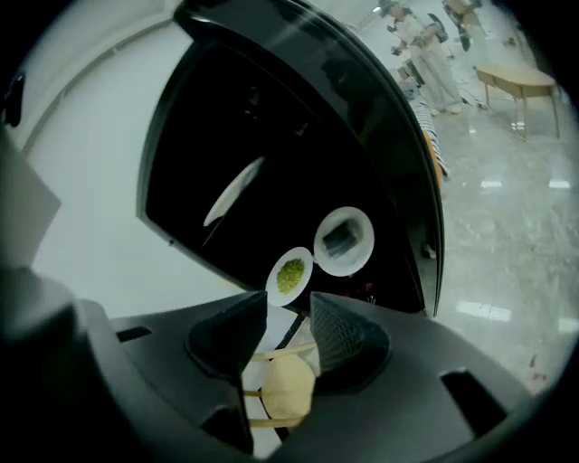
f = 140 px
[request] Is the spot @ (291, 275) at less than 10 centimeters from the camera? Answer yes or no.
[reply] No
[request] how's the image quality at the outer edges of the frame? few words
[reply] dark vignetting, fisheye distortion
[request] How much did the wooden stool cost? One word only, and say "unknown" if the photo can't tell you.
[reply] unknown
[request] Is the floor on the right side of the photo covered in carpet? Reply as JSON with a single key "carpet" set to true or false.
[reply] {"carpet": false}
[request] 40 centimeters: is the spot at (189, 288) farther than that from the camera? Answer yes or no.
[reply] Yes
